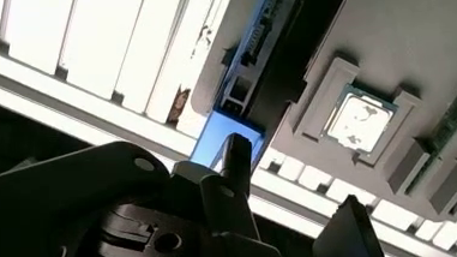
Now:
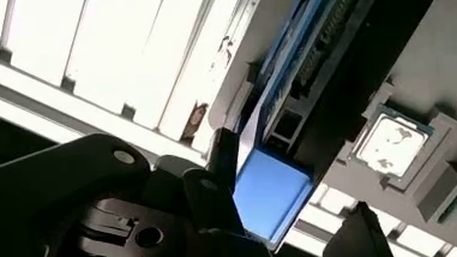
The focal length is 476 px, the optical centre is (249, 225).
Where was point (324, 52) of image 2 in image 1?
[267, 25]
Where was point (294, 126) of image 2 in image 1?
[245, 91]
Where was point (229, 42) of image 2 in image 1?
[208, 31]
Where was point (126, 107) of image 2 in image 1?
[115, 93]
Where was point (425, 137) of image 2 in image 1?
[390, 114]
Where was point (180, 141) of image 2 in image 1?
[166, 123]
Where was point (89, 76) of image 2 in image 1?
[81, 65]
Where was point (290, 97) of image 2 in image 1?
[241, 65]
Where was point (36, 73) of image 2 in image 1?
[32, 63]
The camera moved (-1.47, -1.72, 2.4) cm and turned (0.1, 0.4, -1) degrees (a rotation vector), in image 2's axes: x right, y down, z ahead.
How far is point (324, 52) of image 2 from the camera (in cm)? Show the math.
In image 1: (267, 25)
Lens distortion: small
Without the rotation = (267, 25) rotated by (-0.1, -0.4, 1) degrees = (267, 26)
Disparity in x = 267 − 324 = -57 px
Pixels from centre = 267 − 249 = 18 px
Depth = (focal length × move right − pixels from centre × move ahead) ÷ disparity = (476 × (-1.47) − 18 × 2.4) ÷ (-57) = (-699.72 − 43.2) ÷ (-57) = -742.92 ÷ (-57) = 13.0 cm
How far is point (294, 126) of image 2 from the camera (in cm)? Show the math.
In image 1: (245, 91)
Lens distortion: small
Without the rotation = (245, 91) rotated by (-0.1, -0.4, 1) degrees = (244, 92)
Disparity in x = 244 − 294 = -50 px
Pixels from centre = 244 − 249 = -5 px
Depth = (focal length × move right − pixels from centre × move ahead) ÷ disparity = (476 × (-1.47) − (-5) × 2.4) ÷ (-50) = (-699.72 − (-12)) ÷ (-50) = -687.72 ÷ (-50) = 13.8 cm
